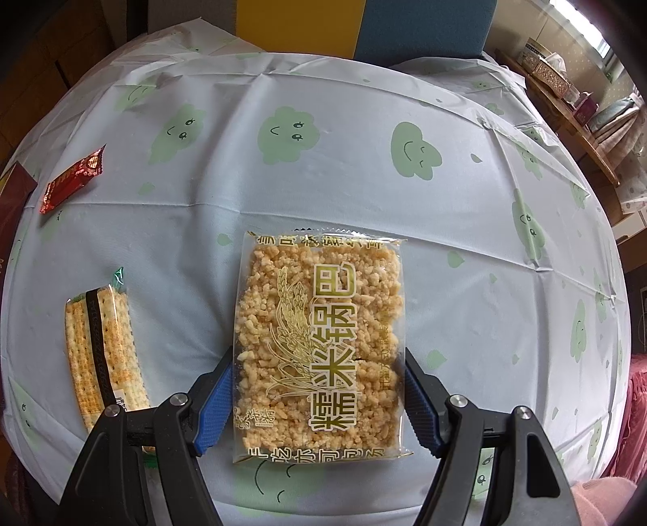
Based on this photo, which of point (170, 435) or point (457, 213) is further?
point (457, 213)

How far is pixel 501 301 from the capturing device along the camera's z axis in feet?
0.444

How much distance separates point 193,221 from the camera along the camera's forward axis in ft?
0.428

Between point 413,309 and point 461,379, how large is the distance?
0.053m

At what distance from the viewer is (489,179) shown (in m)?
0.166

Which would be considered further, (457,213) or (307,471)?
(457,213)

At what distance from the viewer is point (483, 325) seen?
129 mm

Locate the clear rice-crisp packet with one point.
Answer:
[320,344]

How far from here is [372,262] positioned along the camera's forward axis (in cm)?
11.0

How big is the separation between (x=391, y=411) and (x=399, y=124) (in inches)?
8.20

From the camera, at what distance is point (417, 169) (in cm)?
15.8

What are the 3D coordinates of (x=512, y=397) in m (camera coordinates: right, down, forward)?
(0.132, 0.078, 0.116)

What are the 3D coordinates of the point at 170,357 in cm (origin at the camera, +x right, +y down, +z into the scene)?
(-7.7, 3.8, 10.9)

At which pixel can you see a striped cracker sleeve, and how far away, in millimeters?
(108, 347), 89 millimeters

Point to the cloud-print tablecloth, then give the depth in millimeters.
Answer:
(465, 263), 140 millimeters

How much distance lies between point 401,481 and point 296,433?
0.074 metres

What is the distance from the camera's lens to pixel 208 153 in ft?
0.477

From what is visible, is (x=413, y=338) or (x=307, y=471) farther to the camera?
(x=413, y=338)

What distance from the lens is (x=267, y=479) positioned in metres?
0.094

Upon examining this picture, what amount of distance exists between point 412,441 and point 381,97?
10.62 inches
